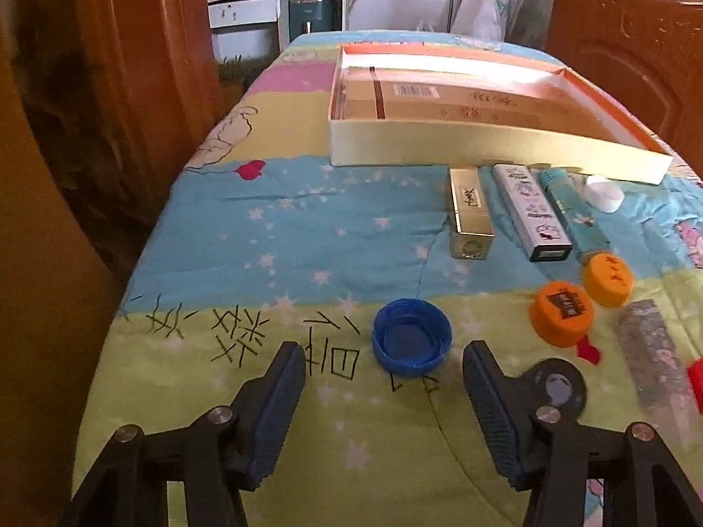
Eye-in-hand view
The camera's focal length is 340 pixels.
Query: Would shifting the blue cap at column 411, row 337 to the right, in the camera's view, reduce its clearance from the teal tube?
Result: yes
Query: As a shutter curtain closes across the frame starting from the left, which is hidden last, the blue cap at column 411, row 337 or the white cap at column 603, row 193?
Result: the white cap
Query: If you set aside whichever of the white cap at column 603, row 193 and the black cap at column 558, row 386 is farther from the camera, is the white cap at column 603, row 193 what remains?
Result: no
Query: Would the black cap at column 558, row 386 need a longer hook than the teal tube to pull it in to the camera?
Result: no
